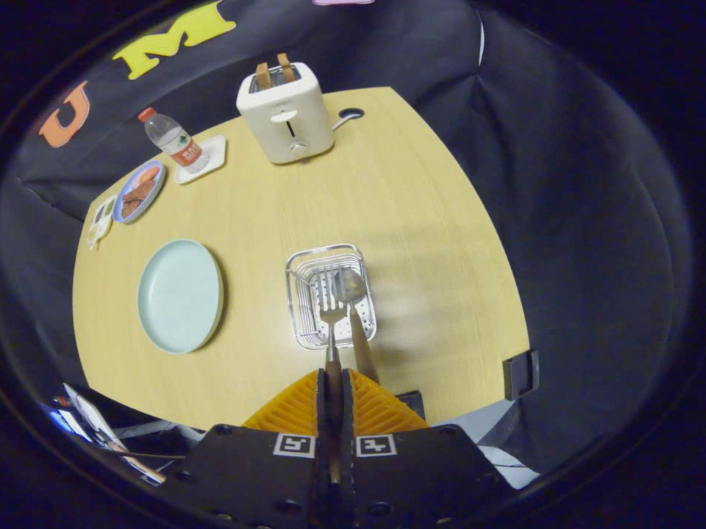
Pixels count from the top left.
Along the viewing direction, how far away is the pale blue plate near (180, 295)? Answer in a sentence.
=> Judging by eye, the pale blue plate near (180, 295) is 317 millimeters from the camera.
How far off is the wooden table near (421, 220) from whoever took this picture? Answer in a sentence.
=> The camera is separated from the wooden table near (421, 220) by 347 millimeters.
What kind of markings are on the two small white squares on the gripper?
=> They have black, blocky patterns like square tag codes.
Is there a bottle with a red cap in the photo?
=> Yes, there is a bottle with a red cap.
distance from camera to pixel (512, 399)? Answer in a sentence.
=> The distance from the camera to pixel (512, 399) comes out to 217 millimeters.
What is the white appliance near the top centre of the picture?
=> It is a toaster.
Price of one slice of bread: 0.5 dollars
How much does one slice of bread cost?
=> One slice of bread costs 0.5 dollars.
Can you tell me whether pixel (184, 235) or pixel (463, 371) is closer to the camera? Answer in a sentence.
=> Out of pixel (184, 235) and pixel (463, 371), closest to the camera is pixel (463, 371).
